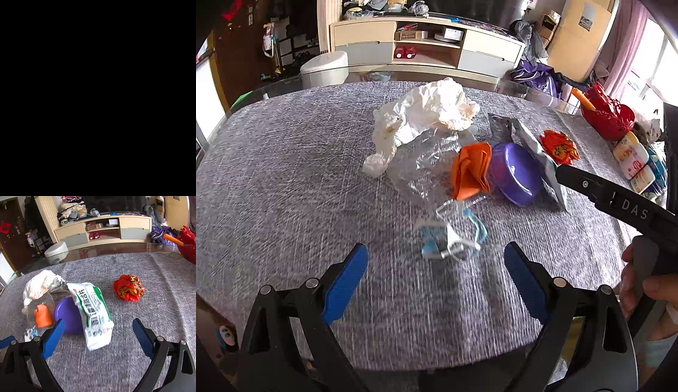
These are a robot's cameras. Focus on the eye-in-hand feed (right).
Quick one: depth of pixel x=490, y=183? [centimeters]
The distance from the camera to pixel x=490, y=183 is 18.9 cm.
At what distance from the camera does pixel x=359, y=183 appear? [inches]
Along the camera's viewing axis, pixel x=359, y=183 is 6.7 in out.
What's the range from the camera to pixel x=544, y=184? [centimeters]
In camera coordinates, pixel x=544, y=184 has a depth of 21.2 cm.
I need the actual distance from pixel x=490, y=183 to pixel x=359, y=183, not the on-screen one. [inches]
Pixel x=490, y=183 and pixel x=359, y=183 sit about 5.2 in from each other.
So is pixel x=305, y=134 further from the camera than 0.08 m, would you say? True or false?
True.
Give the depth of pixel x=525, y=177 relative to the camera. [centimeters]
Pixel x=525, y=177 lies at roughly 17.4 cm from the camera.
